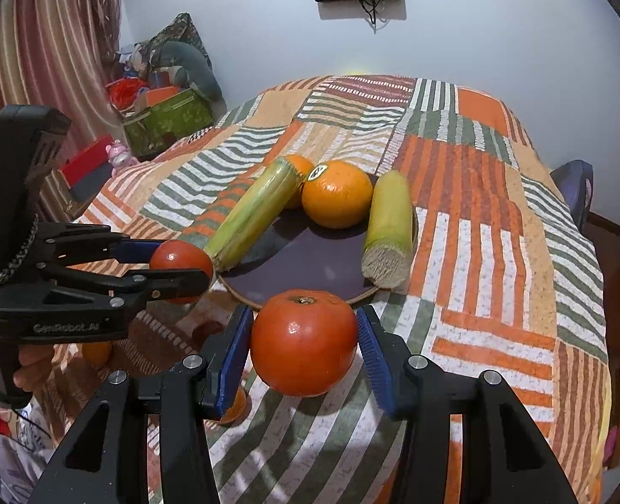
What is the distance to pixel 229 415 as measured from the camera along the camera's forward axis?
126 millimetres

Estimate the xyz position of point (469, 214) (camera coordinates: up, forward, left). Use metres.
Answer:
(0.038, 0.235, -0.167)

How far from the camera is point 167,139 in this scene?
102.3cm

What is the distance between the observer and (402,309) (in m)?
0.180

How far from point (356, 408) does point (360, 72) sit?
1.361m

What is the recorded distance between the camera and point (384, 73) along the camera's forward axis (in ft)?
3.319

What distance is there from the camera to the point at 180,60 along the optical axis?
1.104 meters

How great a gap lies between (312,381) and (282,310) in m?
0.032

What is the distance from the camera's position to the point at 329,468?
0.111 m

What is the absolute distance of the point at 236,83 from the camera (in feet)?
4.297

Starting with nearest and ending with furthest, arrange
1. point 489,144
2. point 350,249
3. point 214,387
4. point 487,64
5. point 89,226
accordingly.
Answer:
point 214,387
point 89,226
point 350,249
point 489,144
point 487,64

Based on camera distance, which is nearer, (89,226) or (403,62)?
(89,226)

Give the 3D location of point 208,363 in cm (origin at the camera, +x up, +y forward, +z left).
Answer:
(-3.8, 7.7, 3.4)

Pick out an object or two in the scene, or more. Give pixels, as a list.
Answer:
- small dark red fruit (209,328)

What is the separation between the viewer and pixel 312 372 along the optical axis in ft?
0.315

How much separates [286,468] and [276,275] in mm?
153

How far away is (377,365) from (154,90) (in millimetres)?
1638

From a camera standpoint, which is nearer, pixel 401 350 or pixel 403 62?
pixel 401 350
